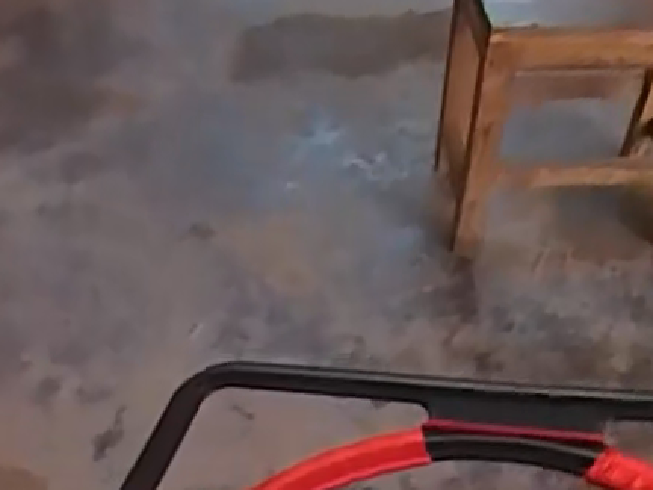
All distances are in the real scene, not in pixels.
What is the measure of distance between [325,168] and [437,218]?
7.35 inches

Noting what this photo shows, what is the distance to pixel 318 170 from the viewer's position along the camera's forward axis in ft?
4.126

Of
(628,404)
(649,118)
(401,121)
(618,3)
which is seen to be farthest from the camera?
(401,121)

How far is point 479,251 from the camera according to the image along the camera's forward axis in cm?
109.4

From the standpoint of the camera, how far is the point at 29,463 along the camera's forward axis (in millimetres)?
914

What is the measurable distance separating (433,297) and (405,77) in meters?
0.406

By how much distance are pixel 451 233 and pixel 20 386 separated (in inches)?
20.34

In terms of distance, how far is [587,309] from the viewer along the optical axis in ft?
3.587

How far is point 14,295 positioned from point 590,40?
73.9 cm

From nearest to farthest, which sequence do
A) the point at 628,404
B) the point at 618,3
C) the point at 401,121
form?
the point at 628,404 < the point at 618,3 < the point at 401,121

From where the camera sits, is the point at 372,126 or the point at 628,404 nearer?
the point at 628,404

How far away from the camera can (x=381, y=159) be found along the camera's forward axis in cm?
125.8

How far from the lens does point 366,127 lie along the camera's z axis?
1361mm

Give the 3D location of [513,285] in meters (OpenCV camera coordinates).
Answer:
(0.202, 0.044, 1.050)

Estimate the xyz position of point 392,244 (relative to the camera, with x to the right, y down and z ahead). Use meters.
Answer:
(0.079, -0.001, 1.171)

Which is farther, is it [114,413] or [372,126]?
[372,126]

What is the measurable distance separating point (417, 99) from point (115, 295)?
52.1cm

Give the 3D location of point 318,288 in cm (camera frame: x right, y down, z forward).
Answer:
(-1.0, 4.9, 109.2)

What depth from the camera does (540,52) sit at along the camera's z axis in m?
0.941

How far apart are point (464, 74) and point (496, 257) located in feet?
0.699

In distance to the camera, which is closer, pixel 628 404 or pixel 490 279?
pixel 628 404

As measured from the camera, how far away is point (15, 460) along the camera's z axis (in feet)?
2.999

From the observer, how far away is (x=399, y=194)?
4.198ft
